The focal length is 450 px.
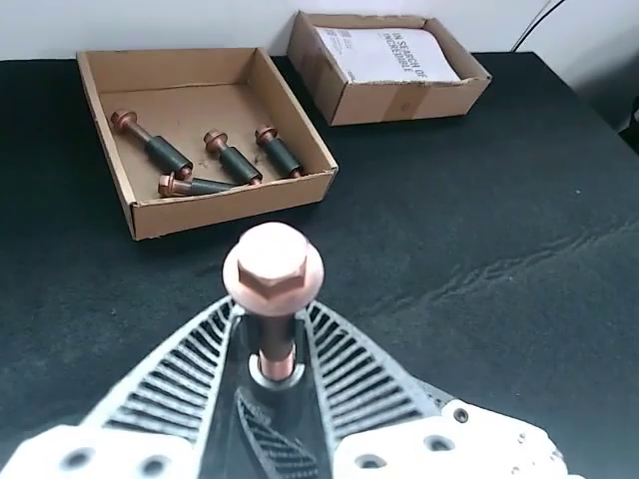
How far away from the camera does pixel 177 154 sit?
322mm

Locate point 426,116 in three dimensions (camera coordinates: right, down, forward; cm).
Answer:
(12.0, -12.2, 46.6)

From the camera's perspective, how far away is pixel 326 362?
9.7cm

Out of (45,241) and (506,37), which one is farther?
(506,37)

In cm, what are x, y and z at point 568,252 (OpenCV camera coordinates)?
(24.0, 1.7, 42.2)

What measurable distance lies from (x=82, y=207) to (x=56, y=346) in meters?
0.097

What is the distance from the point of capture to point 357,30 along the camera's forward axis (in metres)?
0.452

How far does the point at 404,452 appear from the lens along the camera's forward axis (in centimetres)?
7.4

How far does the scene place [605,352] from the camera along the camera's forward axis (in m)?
0.365

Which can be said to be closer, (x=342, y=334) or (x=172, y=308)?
(x=342, y=334)

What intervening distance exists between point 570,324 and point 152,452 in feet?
1.259

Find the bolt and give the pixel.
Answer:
[273, 267]

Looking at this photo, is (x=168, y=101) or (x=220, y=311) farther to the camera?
(x=168, y=101)

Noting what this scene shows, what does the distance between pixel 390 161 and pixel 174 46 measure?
8.58 inches

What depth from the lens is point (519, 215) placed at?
1.421 feet

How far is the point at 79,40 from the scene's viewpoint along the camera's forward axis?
36.0cm

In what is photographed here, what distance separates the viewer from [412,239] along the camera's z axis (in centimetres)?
37.6

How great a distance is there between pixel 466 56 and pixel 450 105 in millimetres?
54
